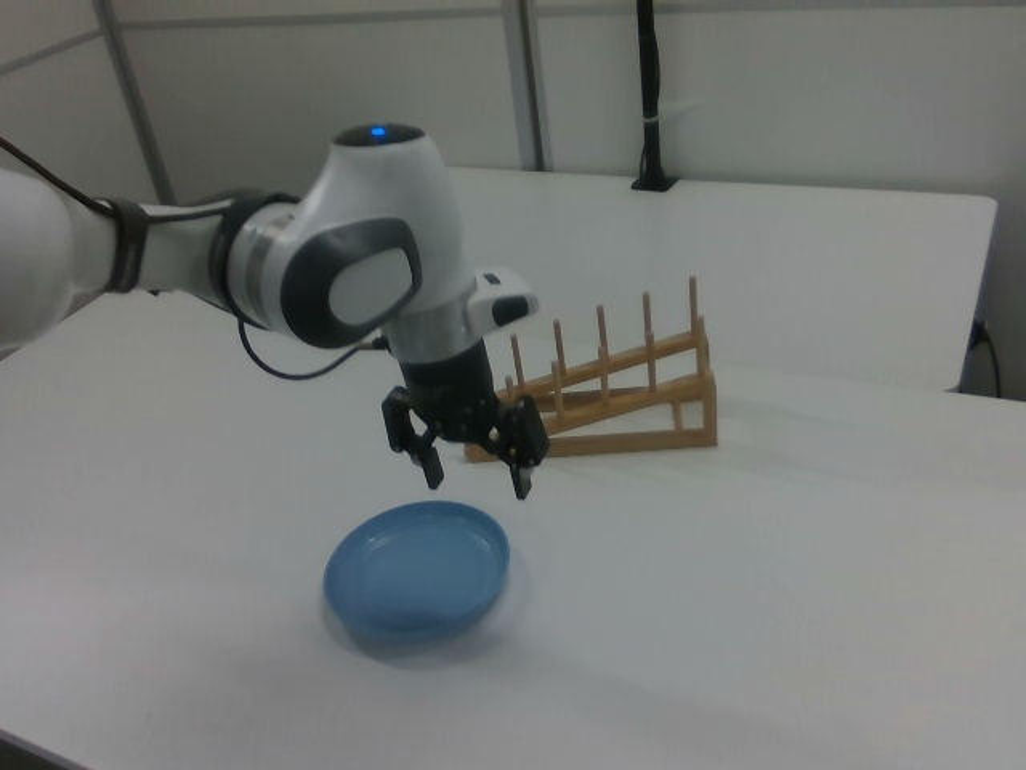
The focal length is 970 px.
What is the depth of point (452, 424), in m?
0.850
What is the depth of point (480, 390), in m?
0.812
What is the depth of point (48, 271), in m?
0.530
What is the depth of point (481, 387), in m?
0.812
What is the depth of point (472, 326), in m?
0.773
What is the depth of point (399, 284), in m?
0.696
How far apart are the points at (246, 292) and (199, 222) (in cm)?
7.3
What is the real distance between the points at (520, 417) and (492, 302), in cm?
10.2
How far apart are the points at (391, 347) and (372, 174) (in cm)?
15.3
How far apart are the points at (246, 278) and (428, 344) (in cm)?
15.1
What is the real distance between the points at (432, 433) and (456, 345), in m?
0.118
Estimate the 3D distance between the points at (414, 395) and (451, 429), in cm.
5.7
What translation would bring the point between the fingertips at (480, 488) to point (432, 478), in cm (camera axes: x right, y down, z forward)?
-4.5, -0.9, 0.4
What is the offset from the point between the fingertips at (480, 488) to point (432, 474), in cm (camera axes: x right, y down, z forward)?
-4.5, -1.3, 0.3
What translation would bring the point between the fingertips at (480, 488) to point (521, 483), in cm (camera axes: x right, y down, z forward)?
3.8, -0.8, -3.6
